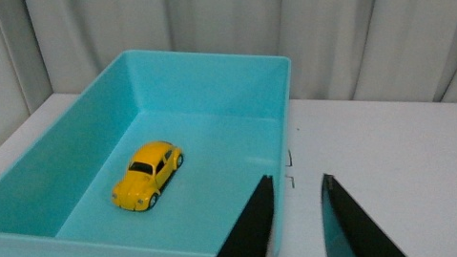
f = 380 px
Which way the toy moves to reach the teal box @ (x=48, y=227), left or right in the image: left.
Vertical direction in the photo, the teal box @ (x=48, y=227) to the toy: up.
